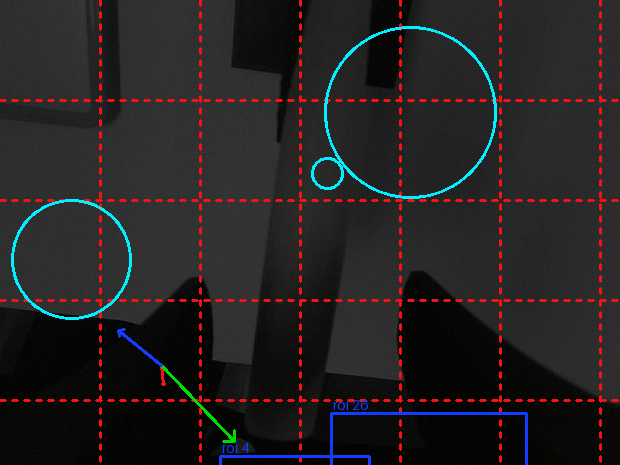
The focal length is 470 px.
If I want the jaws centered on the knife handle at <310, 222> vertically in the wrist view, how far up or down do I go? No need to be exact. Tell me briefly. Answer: Offset is 1 inch up.
